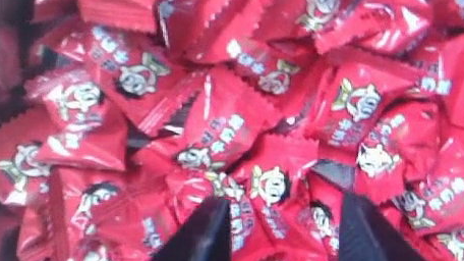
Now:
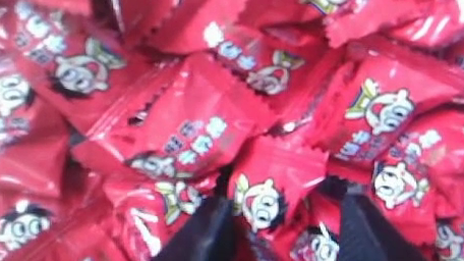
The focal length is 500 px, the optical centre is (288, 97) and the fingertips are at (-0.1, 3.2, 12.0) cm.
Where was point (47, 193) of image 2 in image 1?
[116, 167]
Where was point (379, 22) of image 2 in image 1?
[351, 36]
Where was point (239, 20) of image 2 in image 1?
[252, 37]
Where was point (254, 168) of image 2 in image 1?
[265, 159]
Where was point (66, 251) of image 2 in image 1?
[135, 209]
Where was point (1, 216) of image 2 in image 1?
[83, 191]
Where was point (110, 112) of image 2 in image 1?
[156, 110]
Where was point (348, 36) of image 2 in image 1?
[330, 46]
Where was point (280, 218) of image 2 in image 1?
[287, 194]
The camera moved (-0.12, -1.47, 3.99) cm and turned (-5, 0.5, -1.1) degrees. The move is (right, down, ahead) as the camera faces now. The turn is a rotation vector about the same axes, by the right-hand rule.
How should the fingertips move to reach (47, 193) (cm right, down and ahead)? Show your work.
Match in image 1: (116, 167)
Lens distortion: small
With the camera's turn undone = (116, 167) rotated by (5, -0.5, 1.1) degrees = (112, 120)
Disparity in y = 120 - 193 = -73 px
Pixels from centre = 120 - 97 = 23 px
Depth = (focal length * move down - pixels from centre * move ahead) / disparity = (500 * (-1.47) - 23 * 3.99) / (-73) = (-735 - 91.77) / (-73) = -826.77 / (-73) = 11.3 cm
Right of the camera = (x - centre x) * depth / focal length = (47 - 288) * 11.3 / 500 = -5.4 cm
Down from the camera = (y - centre y) * depth / focal length = (193 - 97) * 11.3 / 500 = 2.2 cm
Offset = (right, down, depth) - fingertips = (-5.4, 2.2, 11.3) - (-0.1, 3.2, 12.0) = (-5.3, -1.0, -0.7) cm
Between the fingers? no
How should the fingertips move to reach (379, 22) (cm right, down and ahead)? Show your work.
Match in image 1: (351, 36)
Lens distortion: small
With the camera's turn undone = (351, 36) rotated by (5, -0.5, 1.1) degrees = (349, -8)
Disparity in x = 349 - 379 = -30 px
Pixels from centre = 349 - 288 = 61 px
Depth = (focal length * move right - pixels from centre * move ahead) / disparity = (500 * (-0.12) - 61 * 3.99) / (-30) = (-60 - 243.39) / (-30) = -303.39 / (-30) = 10.1 cm
Right of the camera = (x - centre x) * depth / focal length = (379 - 288) * 10.1 / 500 = 1.8 cm
Down from the camera = (y - centre y) * depth / focal length = (22 - 97) * 10.1 / 500 = -1.5 cm
Offset = (right, down, depth) - fingertips = (1.8, -1.5, 10.1) - (-0.1, 3.2, 12.0) = (1.9, -4.7, -1.9) cm
Between the fingers? no
